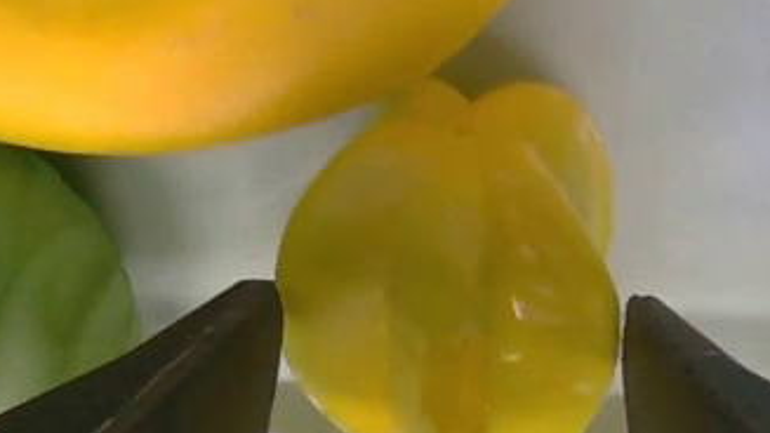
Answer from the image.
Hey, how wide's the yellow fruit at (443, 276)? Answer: In reality, the yellow fruit at (443, 276) is 6.3 centimetres wide.
